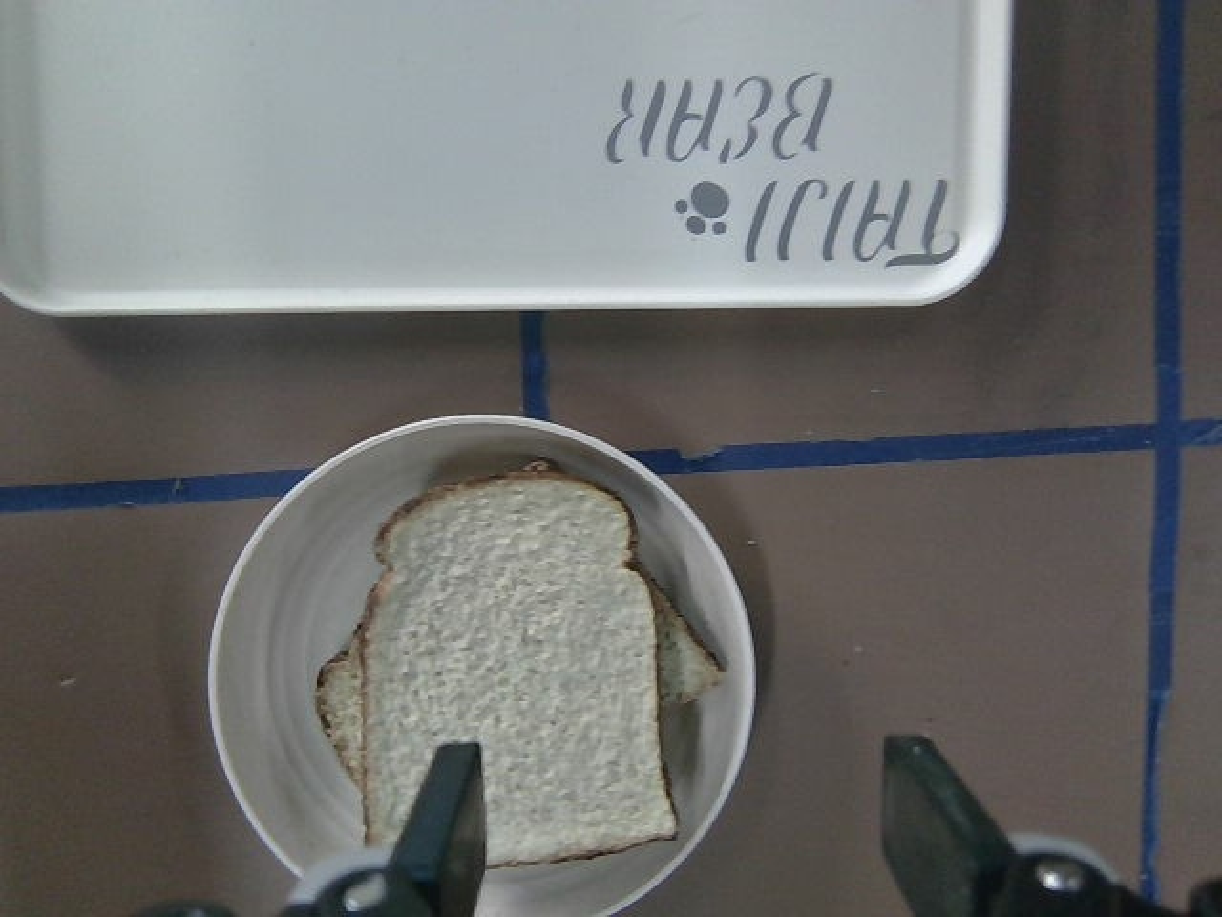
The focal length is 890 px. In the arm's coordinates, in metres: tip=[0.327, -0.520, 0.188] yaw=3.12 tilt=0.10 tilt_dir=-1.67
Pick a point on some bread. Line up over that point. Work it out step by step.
Bread: pixel (506, 639)
Where the gripper would land: (647, 616)
Error right in the image ≈ -0.049 m
Error up in the image ≈ -0.006 m
Image right, in the arm's axes = (cos(yaw), sin(yaw)) = (cos(3.12), sin(3.12)) = (-1.000, 0.022)
Image up, in the arm's axes = (-sin(yaw), cos(yaw)) = (-0.022, -1.000)
Move = error right × image right + error up × image up = -0.049 × (-1.000, 0.022) + (-0.006) × (-0.022, -1.000) = (0.049, 0.005) m
New position = tip + move = (0.327, -0.520) + (0.049, 0.005) = (0.376, -0.515) m
Length of the move = √(0.049² + 0.005²) = 0.049 m
Lined up to begin with (within 0.02 m)? 0.049 ≥ 0.02, so no
